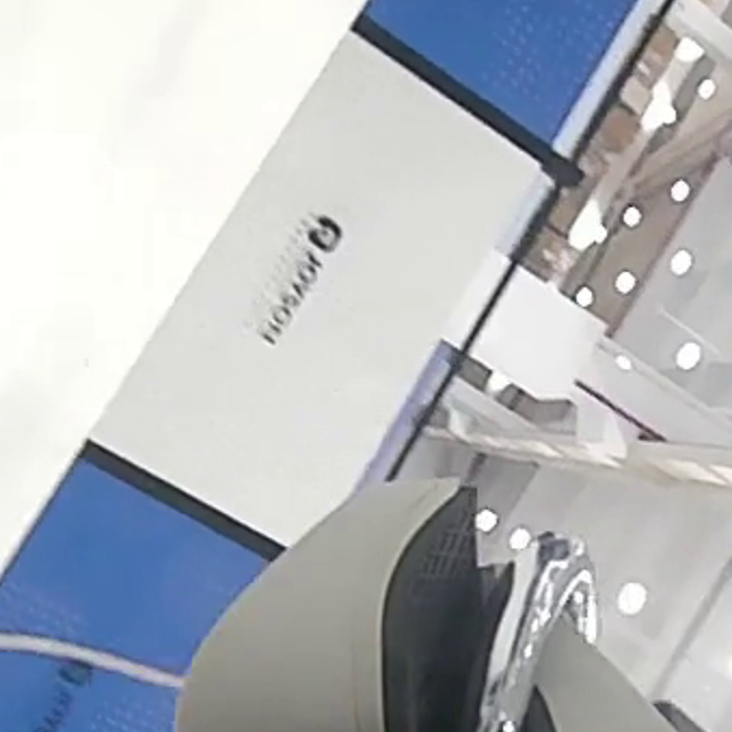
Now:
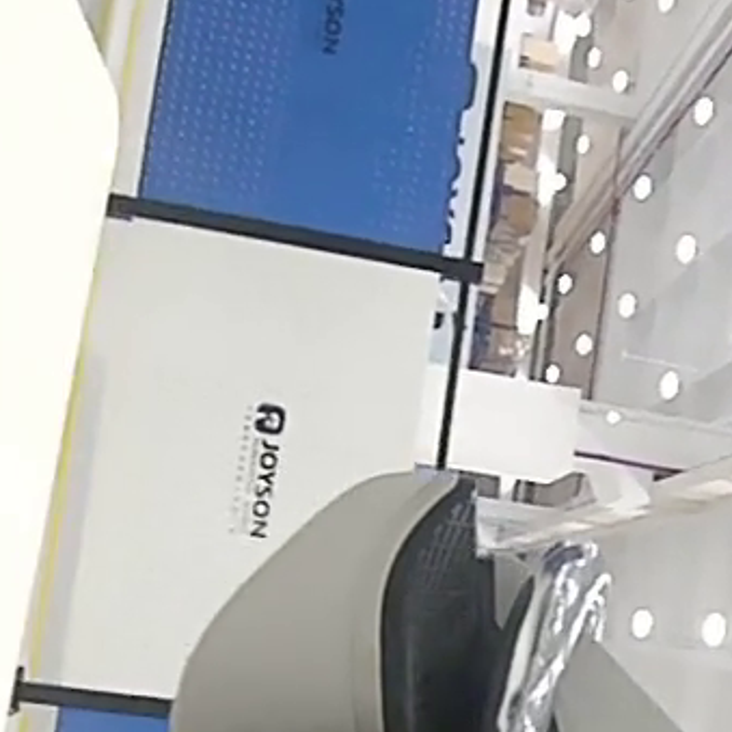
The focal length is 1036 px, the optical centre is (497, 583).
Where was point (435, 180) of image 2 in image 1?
[571, 70]
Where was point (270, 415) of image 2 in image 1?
[326, 230]
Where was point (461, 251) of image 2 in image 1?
[568, 151]
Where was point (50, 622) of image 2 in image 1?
hidden
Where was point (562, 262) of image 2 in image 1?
[638, 194]
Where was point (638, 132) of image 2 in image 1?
out of view
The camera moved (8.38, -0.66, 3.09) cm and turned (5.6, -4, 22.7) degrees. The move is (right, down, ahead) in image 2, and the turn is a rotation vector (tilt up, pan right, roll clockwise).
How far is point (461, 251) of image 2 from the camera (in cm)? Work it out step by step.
Match in image 1: (568, 151)
Lens distortion: small
Without the rotation = (568, 151) rotated by (-5.6, 4, -22.7) degrees = (488, 255)
Shift in x = 488 - 461 = 27 px
Pixels from centre = 488 - 497 = -9 px
Depth = (focal length * move right - pixels from centre * move ahead) / shift = (1036 * 8.38 - (-9) * 3.09) / 27 = (8681.68 - (-27.81)) / 27 = 8709.49 / 27 = 322.6 cm
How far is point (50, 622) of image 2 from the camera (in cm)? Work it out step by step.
Match in image 1: hidden, so can't triangulate
Depth ~ 309.7 cm
